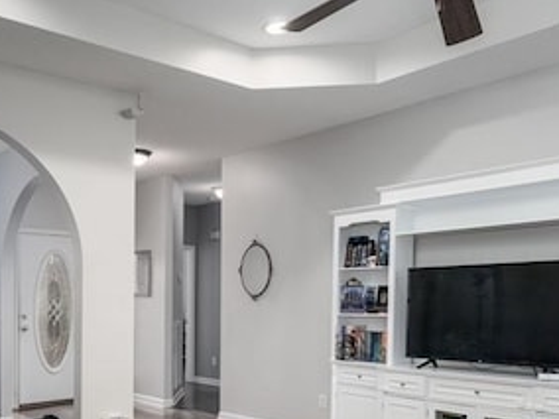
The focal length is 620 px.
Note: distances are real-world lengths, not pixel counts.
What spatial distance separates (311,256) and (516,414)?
234 cm

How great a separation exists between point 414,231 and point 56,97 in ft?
9.11

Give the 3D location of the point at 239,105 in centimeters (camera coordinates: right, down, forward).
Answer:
(-33, -79, 492)

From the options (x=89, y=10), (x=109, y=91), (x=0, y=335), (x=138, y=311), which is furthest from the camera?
(x=138, y=311)

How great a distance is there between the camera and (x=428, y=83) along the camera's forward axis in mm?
4734

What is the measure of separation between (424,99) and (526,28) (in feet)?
3.79

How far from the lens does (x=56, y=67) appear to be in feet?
13.1

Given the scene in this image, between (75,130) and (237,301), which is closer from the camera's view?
(75,130)

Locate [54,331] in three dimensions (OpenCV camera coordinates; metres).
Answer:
(-2.70, 1.45, 6.99)

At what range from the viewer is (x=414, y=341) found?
15.2 feet

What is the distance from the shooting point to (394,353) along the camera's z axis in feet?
15.4

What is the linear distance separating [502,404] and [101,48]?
330 centimetres

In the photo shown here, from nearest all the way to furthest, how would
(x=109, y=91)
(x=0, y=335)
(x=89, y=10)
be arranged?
(x=89, y=10) → (x=109, y=91) → (x=0, y=335)

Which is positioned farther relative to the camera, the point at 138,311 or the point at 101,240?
the point at 138,311

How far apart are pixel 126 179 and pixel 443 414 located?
276 cm

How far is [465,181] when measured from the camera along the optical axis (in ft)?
14.8

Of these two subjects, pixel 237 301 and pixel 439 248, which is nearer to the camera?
pixel 439 248

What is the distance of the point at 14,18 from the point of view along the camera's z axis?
11.0 ft

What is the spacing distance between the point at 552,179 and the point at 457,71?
97 cm

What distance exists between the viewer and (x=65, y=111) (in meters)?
4.18

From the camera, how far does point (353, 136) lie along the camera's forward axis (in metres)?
5.62

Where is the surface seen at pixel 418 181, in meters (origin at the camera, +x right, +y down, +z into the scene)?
(0.98, -0.18, 4.75)

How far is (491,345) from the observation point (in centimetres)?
426
